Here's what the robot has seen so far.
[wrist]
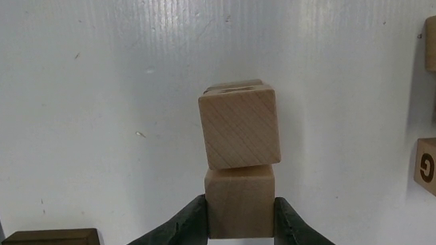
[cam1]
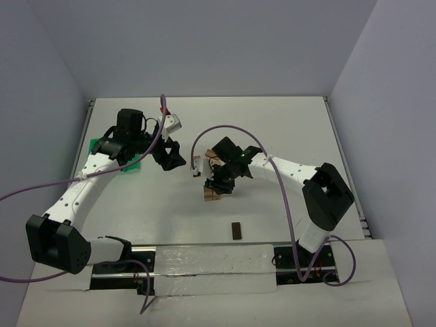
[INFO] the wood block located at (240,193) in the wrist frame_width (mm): 28
